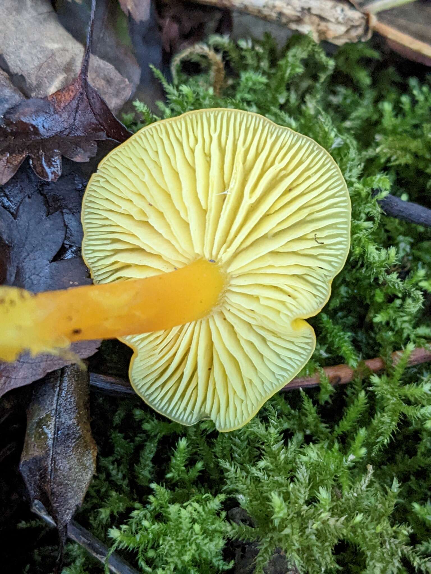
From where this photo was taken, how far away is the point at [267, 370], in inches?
about 3.7 in

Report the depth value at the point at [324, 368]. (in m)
about 0.104 m

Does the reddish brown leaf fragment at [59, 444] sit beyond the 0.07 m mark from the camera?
yes

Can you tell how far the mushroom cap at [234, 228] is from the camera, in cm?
about 8.8 cm

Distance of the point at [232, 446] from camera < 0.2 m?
yes

